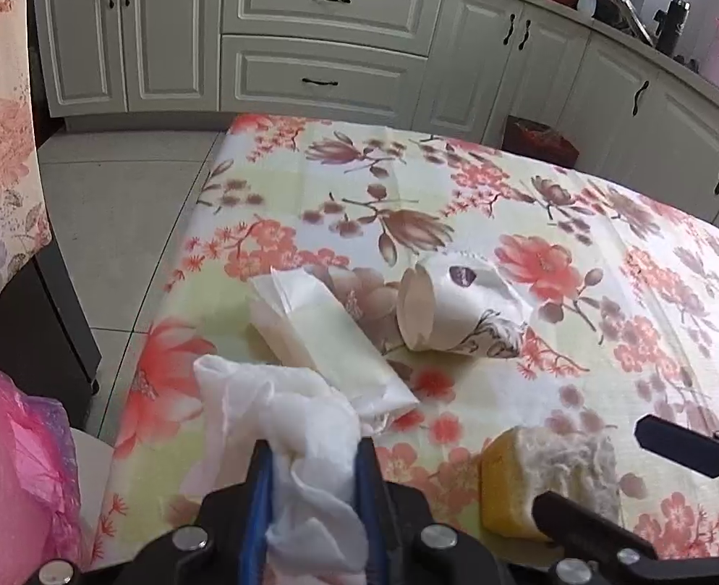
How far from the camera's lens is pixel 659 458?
8.61 inches

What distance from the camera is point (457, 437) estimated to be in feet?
0.684

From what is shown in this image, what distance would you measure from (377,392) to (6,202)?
0.516 m

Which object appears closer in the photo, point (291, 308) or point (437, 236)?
point (291, 308)

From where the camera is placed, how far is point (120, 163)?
142.4cm

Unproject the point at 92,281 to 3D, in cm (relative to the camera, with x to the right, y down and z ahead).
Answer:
(-69.3, -4.6, 102.1)

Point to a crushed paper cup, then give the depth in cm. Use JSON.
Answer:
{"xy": [453, 310], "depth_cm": 20.6}

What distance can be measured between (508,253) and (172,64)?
158.5 centimetres

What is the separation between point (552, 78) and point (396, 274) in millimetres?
1657

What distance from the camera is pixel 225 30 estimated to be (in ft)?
4.421

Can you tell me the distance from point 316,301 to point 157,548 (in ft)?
0.538

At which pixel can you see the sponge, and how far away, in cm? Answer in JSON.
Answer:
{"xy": [547, 476], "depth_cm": 16.8}

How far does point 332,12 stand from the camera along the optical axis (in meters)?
1.336

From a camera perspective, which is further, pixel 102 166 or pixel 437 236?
pixel 102 166

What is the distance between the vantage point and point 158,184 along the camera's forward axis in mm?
1351

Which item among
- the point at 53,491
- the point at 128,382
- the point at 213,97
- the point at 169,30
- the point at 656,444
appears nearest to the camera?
the point at 53,491

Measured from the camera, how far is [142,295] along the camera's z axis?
40.10 inches

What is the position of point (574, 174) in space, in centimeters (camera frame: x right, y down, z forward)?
(25.3, -14.3, 46.9)

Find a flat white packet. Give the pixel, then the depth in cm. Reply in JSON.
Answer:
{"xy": [324, 339], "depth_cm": 20.5}

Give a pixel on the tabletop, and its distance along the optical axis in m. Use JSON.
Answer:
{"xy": [678, 273], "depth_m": 0.382}

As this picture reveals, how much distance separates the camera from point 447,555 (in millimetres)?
67
